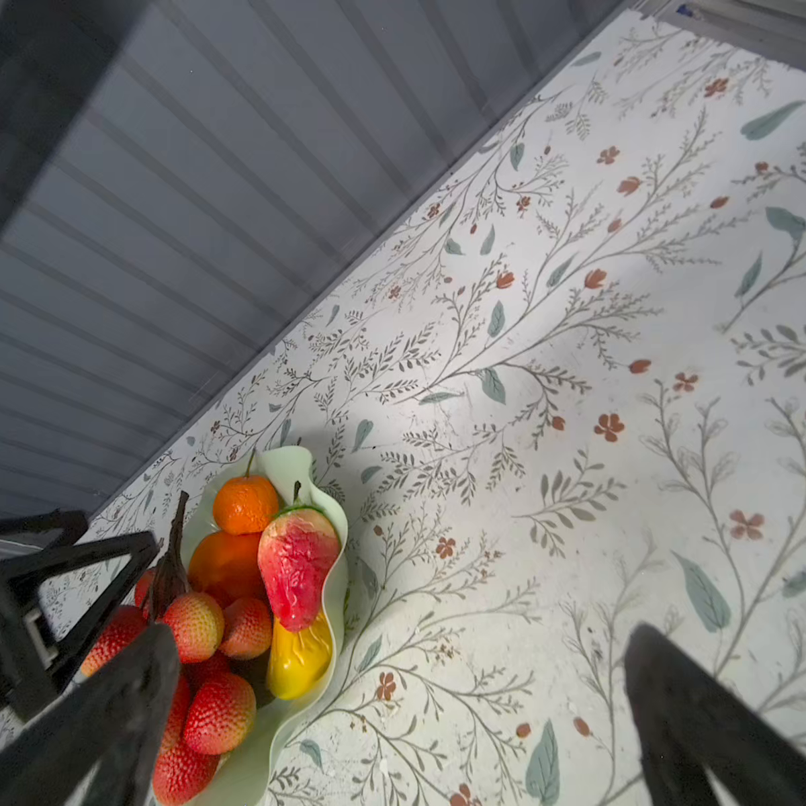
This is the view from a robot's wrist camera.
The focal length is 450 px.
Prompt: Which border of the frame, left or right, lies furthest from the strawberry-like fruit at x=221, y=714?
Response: Right

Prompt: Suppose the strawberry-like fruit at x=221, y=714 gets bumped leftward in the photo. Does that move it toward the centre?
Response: No

